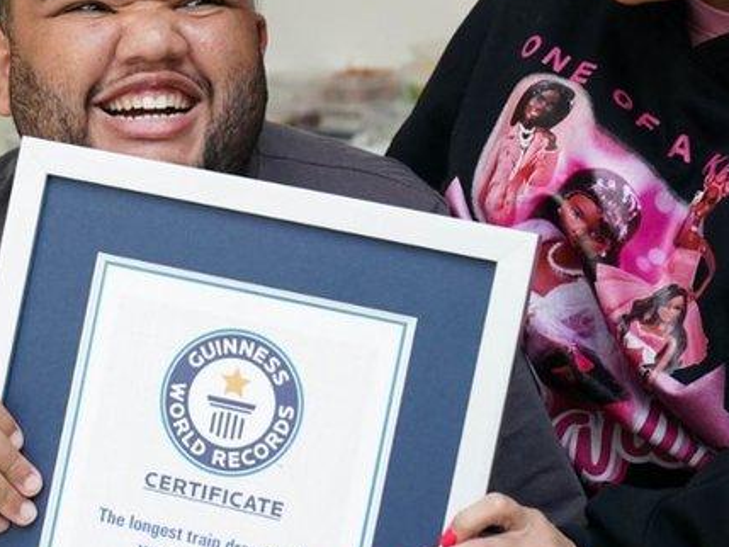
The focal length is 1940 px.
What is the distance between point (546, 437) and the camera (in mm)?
1830

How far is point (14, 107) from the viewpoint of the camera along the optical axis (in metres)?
1.94

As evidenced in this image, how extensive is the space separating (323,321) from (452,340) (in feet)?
0.34

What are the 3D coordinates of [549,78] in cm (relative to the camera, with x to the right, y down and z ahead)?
(19, -20, 198)

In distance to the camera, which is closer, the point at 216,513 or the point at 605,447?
the point at 216,513

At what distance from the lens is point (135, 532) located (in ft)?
5.10

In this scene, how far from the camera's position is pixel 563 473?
1830 mm

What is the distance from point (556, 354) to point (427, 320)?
40 centimetres

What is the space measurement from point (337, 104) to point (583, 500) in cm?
259

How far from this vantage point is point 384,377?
5.07 feet

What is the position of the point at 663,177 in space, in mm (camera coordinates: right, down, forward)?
(285, -92, 1871)

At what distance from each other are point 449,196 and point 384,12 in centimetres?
258

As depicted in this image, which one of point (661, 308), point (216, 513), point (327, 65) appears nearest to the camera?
point (216, 513)

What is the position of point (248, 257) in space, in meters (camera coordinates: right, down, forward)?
(-0.09, -0.01, 1.56)

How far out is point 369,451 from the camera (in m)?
1.54

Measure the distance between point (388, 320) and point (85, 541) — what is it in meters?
0.30

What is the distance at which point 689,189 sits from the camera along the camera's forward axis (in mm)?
1858

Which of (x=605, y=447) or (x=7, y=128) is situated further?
(x=7, y=128)

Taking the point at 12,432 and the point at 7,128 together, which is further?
the point at 7,128

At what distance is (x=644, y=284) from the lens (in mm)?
1861

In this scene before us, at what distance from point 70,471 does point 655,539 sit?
1.62ft

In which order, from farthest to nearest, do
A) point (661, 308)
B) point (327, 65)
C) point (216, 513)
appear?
point (327, 65), point (661, 308), point (216, 513)

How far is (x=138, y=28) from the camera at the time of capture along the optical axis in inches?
72.0
